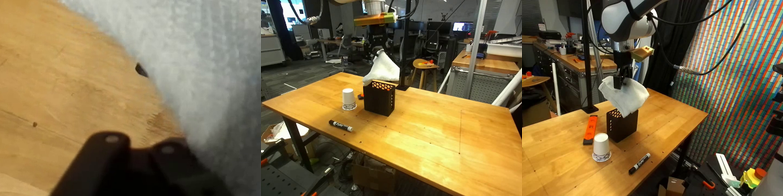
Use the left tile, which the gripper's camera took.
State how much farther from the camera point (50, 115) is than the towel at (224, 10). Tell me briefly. It's 32.5 centimeters farther away.
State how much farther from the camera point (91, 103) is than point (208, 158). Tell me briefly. It's 31.8 centimeters farther away.
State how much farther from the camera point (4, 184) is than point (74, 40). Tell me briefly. It's 8.2 centimeters farther away.
